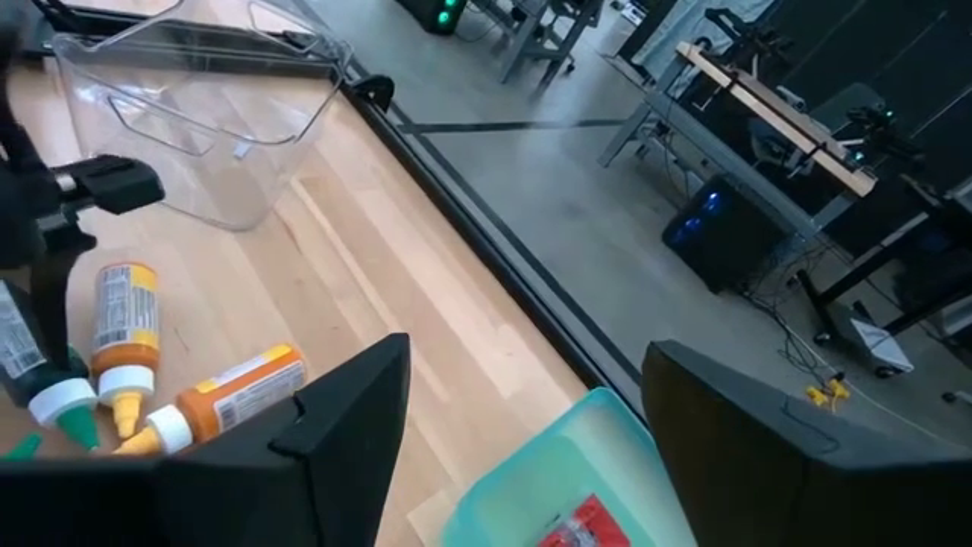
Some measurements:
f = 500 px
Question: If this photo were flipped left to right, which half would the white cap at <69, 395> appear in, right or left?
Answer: Right.

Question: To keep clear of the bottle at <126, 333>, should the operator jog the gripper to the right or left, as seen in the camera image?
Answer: Right.

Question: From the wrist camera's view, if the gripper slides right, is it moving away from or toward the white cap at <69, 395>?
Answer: Away from.

